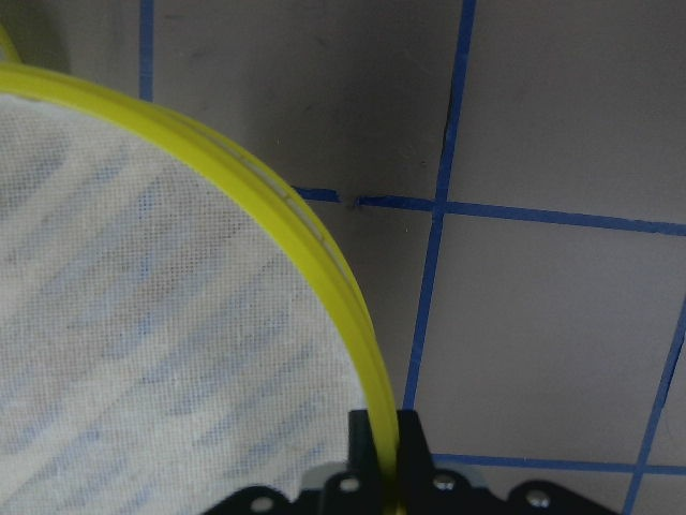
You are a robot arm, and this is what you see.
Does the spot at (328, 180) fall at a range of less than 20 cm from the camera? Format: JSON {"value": false}
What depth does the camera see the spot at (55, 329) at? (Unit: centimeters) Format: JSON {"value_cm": 15.6}
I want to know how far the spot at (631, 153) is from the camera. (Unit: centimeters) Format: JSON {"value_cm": 40.1}
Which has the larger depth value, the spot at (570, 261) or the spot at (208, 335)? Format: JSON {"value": "spot at (570, 261)"}
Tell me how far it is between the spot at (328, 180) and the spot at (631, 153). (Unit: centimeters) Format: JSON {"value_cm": 24.7}
